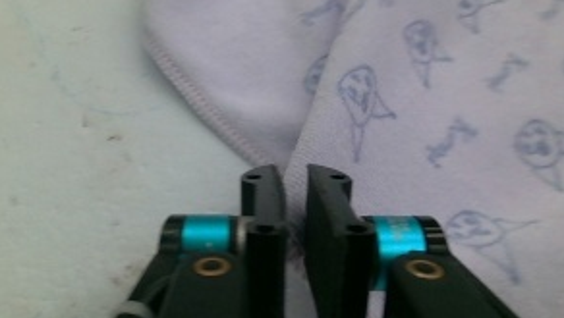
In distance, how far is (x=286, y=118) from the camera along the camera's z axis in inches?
6.09

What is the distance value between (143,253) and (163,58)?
0.266 ft

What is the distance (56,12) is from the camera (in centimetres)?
19.0

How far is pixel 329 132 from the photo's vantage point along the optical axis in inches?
5.43

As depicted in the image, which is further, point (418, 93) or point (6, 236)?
point (418, 93)

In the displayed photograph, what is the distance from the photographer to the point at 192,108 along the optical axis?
0.541 feet

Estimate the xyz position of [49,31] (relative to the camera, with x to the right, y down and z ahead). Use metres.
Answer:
(-0.105, -0.057, 0.184)

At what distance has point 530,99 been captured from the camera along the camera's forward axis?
16.9cm

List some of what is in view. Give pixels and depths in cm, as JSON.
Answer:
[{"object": "hem", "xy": [199, 97], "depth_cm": 16.4}]

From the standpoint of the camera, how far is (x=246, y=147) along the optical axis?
5.90 inches

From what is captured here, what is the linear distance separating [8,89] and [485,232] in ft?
0.600

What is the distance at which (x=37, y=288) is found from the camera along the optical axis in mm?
123

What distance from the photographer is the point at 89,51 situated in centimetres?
17.9

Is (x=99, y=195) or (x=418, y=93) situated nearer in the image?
(x=99, y=195)

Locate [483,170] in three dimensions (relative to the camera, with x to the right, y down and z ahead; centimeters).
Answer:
(6.7, 0.4, 14.5)

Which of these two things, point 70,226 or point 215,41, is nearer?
point 70,226

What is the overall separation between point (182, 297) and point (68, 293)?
0.274 ft

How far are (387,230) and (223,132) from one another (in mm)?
88
